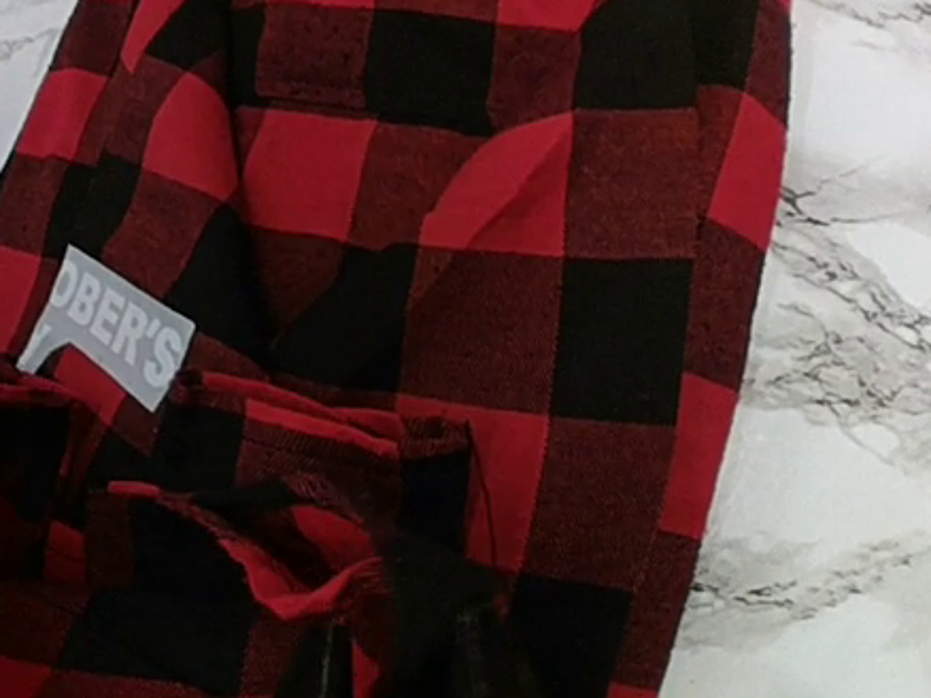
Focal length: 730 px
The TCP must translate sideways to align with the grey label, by 8.4 centimeters left.
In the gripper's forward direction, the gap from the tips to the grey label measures 12.8 centimeters.
